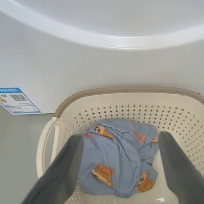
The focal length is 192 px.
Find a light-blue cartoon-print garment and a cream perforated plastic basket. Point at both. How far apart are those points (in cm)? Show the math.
Light-blue cartoon-print garment: at (117, 162), depth ≈ 37.4 cm
Cream perforated plastic basket: at (138, 92), depth ≈ 35.9 cm
Gap across the image ≈ 14.2 cm
Depth gap = 37.4 − 35.9 = 1.5 cm
Total distance = √(gap across the image² + depth gap²) = √(14.2² + 1.5²) = 14.3 cm
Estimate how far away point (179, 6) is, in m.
0.244
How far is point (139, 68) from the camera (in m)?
0.321
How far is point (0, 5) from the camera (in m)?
0.215
